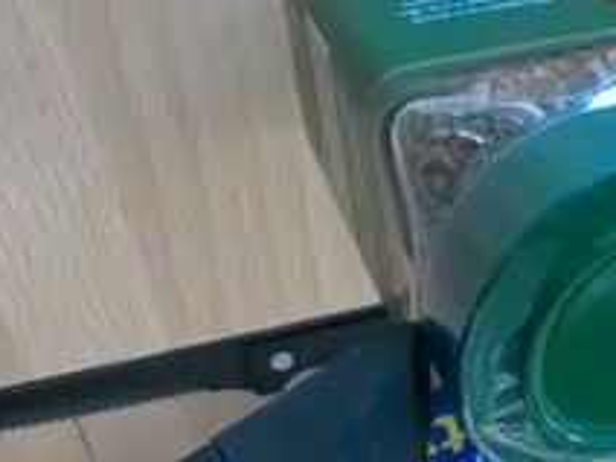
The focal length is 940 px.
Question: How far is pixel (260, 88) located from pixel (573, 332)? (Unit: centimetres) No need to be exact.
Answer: 11

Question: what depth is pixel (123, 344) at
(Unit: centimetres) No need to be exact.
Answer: 22

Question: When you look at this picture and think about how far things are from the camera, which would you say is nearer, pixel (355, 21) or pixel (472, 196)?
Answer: pixel (472, 196)

